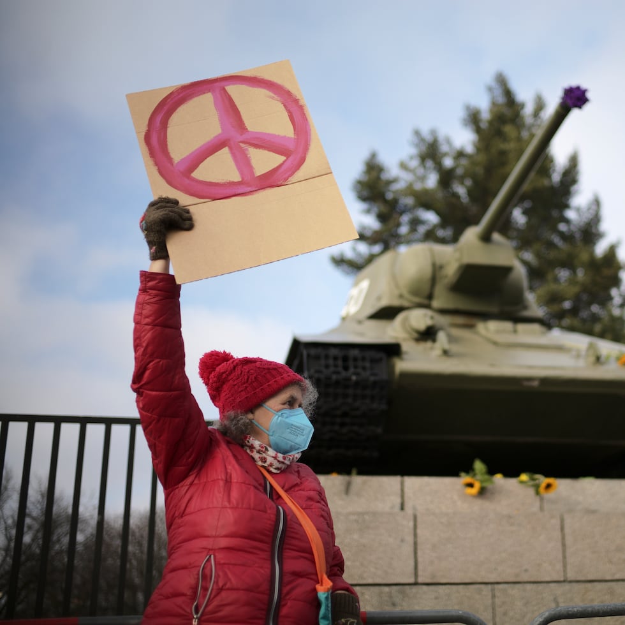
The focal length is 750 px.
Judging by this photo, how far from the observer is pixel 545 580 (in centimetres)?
491

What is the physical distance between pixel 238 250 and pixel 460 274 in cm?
548

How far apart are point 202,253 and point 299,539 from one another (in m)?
0.87

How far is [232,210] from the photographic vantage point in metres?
2.36

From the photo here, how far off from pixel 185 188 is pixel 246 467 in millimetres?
884

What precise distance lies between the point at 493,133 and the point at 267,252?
2575cm

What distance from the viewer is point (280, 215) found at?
7.79 feet

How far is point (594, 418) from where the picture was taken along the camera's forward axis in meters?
7.24

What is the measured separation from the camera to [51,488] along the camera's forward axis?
3443 millimetres

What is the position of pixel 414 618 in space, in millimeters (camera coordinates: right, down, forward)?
(355, 1069, 2621)

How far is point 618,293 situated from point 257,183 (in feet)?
78.4

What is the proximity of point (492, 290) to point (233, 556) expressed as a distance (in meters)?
6.20

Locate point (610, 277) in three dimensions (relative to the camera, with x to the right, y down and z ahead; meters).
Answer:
(9.30, -1.09, 23.48)

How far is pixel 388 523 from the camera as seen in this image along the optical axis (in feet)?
15.7

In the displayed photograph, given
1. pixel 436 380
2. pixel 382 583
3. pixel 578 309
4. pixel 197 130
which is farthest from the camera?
pixel 578 309

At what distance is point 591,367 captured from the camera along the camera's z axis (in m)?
6.76

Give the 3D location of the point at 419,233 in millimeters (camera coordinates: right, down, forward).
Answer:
(3711, -2736, 26094)

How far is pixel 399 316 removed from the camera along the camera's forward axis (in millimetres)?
7207

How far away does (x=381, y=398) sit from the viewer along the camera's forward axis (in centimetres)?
639

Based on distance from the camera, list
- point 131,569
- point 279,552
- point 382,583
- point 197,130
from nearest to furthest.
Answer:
point 279,552
point 197,130
point 131,569
point 382,583

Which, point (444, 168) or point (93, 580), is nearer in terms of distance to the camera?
point (93, 580)

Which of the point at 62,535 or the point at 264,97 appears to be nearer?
the point at 264,97

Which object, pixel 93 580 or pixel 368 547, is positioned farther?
pixel 368 547
